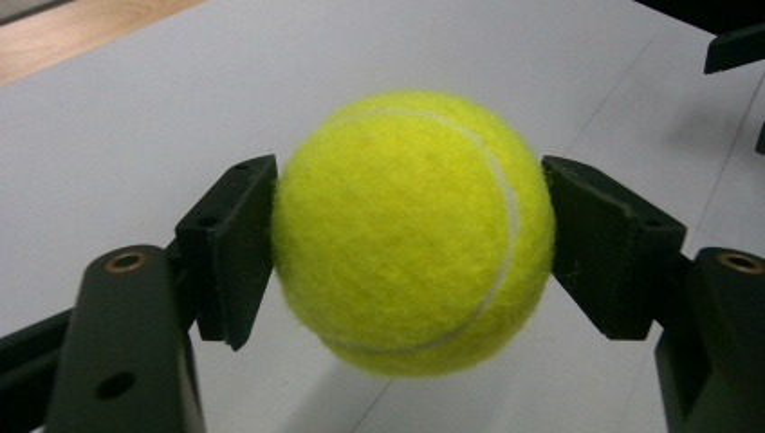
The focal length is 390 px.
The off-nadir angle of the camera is 33°.
